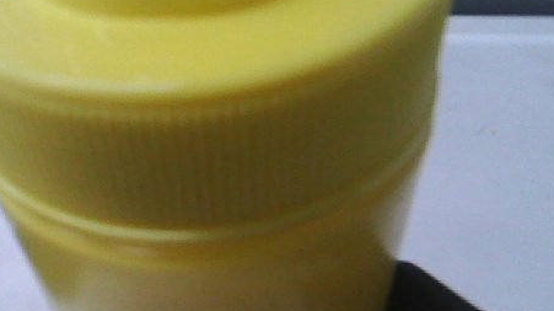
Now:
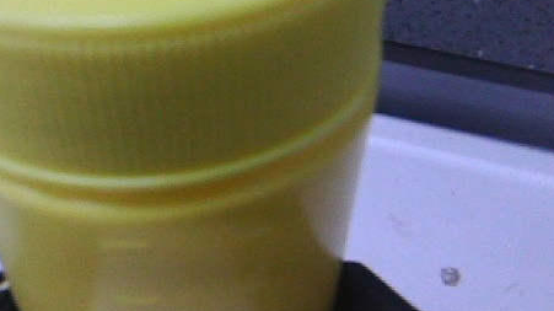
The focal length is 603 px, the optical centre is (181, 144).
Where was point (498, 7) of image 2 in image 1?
out of view
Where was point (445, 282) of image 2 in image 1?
hidden
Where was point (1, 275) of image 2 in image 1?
on the gripper
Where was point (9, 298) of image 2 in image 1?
on the gripper
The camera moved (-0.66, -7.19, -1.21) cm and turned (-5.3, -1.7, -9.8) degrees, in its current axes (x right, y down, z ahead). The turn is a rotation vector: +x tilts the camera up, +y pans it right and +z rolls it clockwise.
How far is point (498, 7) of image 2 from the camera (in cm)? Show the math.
Same point in image 1: out of view, so can't triangulate
Depth ≈ 26.8 cm
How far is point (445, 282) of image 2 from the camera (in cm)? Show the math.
Same point in image 1: hidden, so can't triangulate
Depth ≈ 27.5 cm
